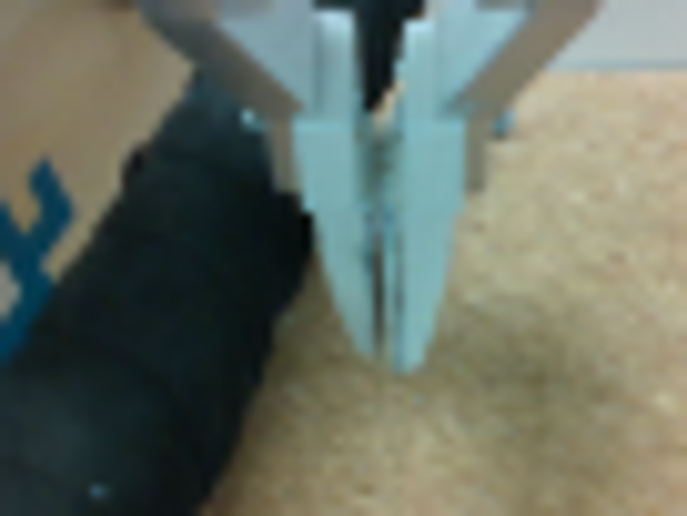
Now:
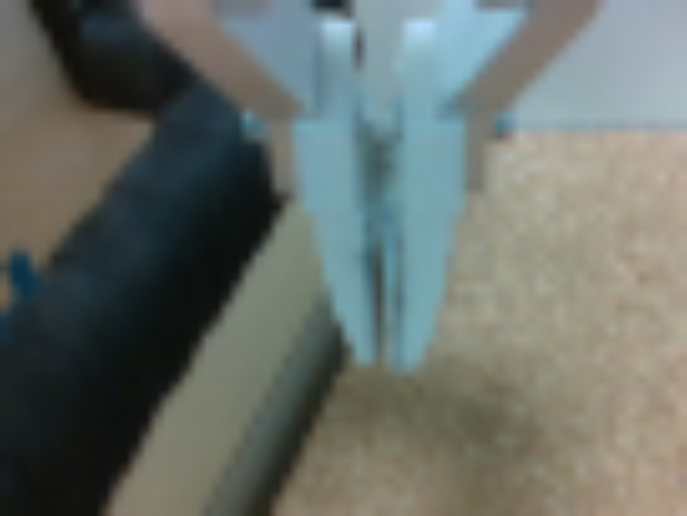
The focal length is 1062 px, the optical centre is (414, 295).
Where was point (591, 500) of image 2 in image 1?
[338, 418]
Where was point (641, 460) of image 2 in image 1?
[388, 380]
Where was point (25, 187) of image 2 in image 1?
out of view
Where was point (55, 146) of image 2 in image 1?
out of view
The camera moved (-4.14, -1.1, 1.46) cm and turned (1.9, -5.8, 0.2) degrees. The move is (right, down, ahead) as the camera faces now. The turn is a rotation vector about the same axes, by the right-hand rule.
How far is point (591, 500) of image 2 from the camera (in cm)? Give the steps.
Same point in image 1: (338, 418)
Lens distortion: small
Without the rotation = (338, 418) rotated by (-1.9, 5.8, -0.2) degrees = (446, 454)
Shift in x = 446 - 591 = -145 px
Pixels from centre = 446 - 414 = 32 px
Depth = (focal length · move right - pixels from centre · move ahead) / shift = (1062 · (-4.14) - 32 · 1.46) / (-145) = (-4396.68 - 46.72) / (-145) = -4443.4 / (-145) = 30.6 cm
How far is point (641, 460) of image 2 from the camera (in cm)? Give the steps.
Same point in image 1: (388, 380)
Lens distortion: small
Without the rotation = (388, 380) rotated by (-1.9, 5.8, -0.2) degrees = (496, 416)
Shift in x = 496 - 641 = -145 px
Pixels from centre = 496 - 414 = 82 px
Depth = (focal length · move right - pixels from centre · move ahead) / shift = (1062 · (-4.14) - 82 · 1.46) / (-145) = (-4396.68 - 119.72) / (-145) = -4516.4 / (-145) = 31.1 cm
